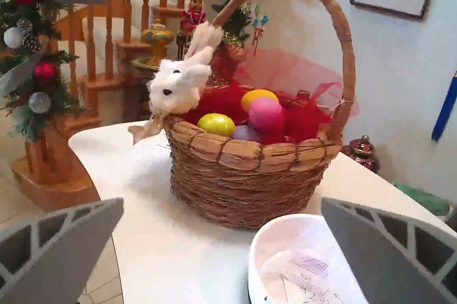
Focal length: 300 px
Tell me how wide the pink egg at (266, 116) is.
3.9 cm.
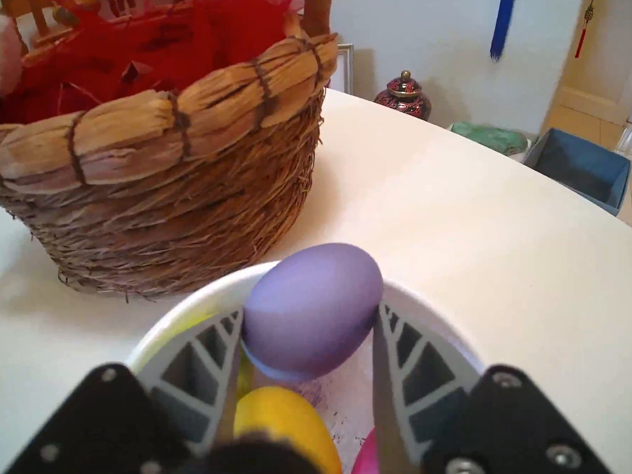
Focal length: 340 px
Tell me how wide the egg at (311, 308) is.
5.3 cm.
